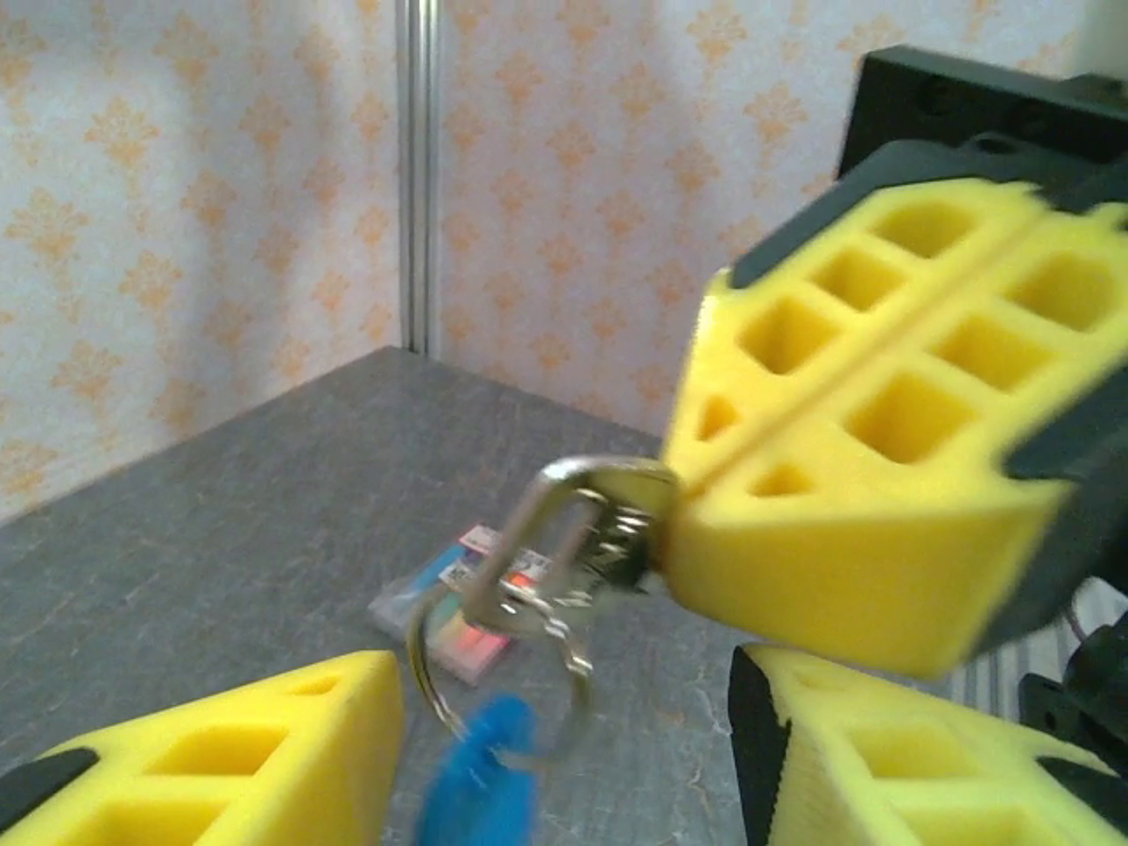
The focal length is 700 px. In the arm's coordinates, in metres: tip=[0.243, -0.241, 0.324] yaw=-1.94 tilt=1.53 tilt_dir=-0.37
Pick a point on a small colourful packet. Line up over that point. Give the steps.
Small colourful packet: pixel (460, 647)
Where the gripper would land: (564, 681)
Offset right in the picture ≈ -0.042 m
Offset up in the picture ≈ 0.278 m
Picture right, in the arm's axes = (cos(yaw), sin(yaw)) = (cos(-1.94), sin(-1.94)) = (-0.361, -0.933)
Picture up, in the arm's axes = (-sin(yaw), cos(yaw)) = (0.933, -0.361)
Move = offset right * picture right + offset up * picture up = -0.042 * (-0.361, -0.933) + 0.278 * (0.933, -0.361) = (0.275, -0.061) m
New position = tip + move = (0.243, -0.241) + (0.275, -0.061) = (0.518, -0.302) m
Distance to move = sqrt(0.275^2 + (-0.061)^2) = 0.282 m
Already lined up (within 0.02 m)? 0.282 >= 0.02, so no
